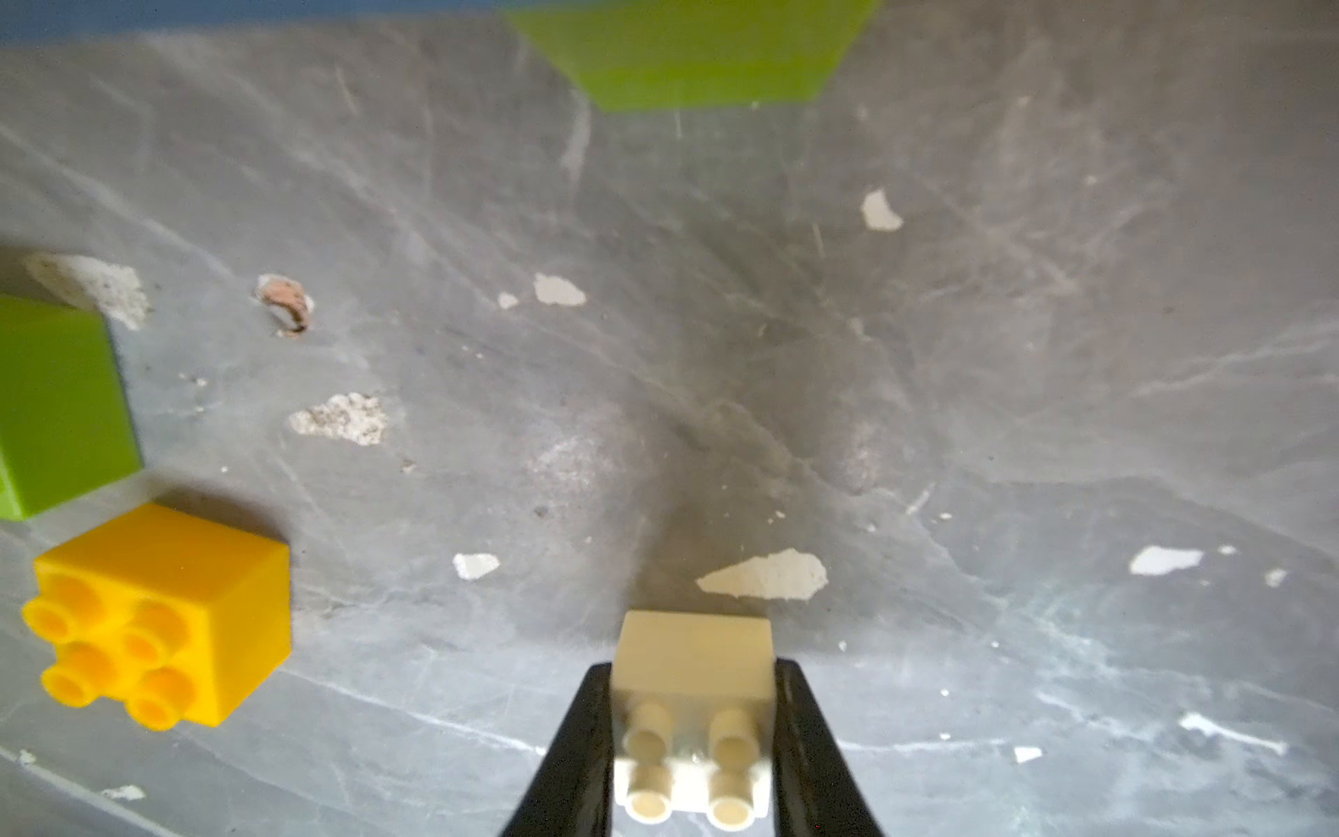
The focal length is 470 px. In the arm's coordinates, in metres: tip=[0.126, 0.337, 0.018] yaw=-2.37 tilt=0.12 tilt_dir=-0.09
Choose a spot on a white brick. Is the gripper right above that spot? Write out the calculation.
White brick: pixel (692, 648)
Spot straight below the gripper: (687, 689)
Offset right in the picture ~ 0.001 m
Offset up in the picture ~ 0.009 m
Picture right, in the arm's axes = (cos(yaw), sin(yaw)) = (cos(-2.37), sin(-2.37)) = (-0.717, -0.697)
Picture up, in the arm's axes = (-sin(yaw), cos(yaw)) = (0.697, -0.717)
Move = offset right * picture right + offset up * picture up = 0.001 * (-0.717, -0.697) + 0.009 * (0.697, -0.717) = (0.006, -0.007) m
Goal = tip + move = (0.126, 0.337) + (0.006, -0.007) = (0.132, 0.330) m
Length of the move = sqrt(0.006**2 + (-0.007)**2) = 0.009 m
Lined up (within 0.02 m)? 0.009 < 0.02, so yes
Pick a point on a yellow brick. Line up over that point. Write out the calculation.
Yellow brick: pixel (164, 616)
Spot straight below the gripper: (687, 689)
Offset right in the picture ~ -0.098 m
Offset up in the picture ~ 0.017 m
Picture right, in the arm's axes = (cos(yaw), sin(yaw)) = (cos(-2.37), sin(-2.37)) = (-0.717, -0.697)
Picture up, in the arm's axes = (-sin(yaw), cos(yaw)) = (0.697, -0.717)
Move = offset right * picture right + offset up * picture up = -0.098 * (-0.717, -0.697) + 0.017 * (0.697, -0.717) = (0.082, 0.056) m
Goal = tip + move = (0.126, 0.337) + (0.082, 0.056) = (0.208, 0.393) m
Length of the move = sqrt(0.082**2 + 0.056**2) = 0.099 m
Lined up before moving (within 0.02 m)? 0.099 >= 0.02, so no
